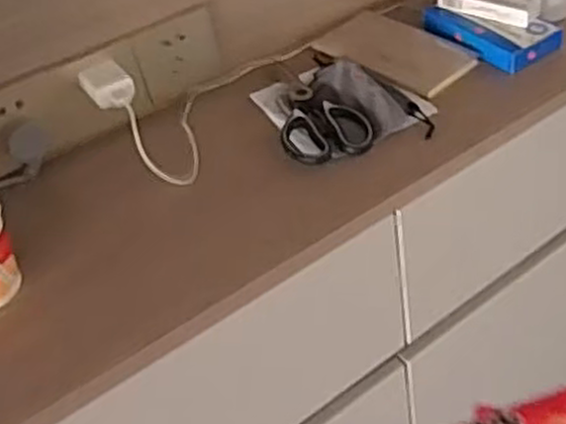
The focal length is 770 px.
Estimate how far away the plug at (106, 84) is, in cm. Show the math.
Edge pixels: (88, 64), (129, 108)
Actual size ≈ 5.7 cm
Size in pixels = √((129 − 88)² + (108 − 64)²) = 60 px
Distance = focal length × actual size / size in pixels = 770 × 5.7 / 60 = 73.2 cm
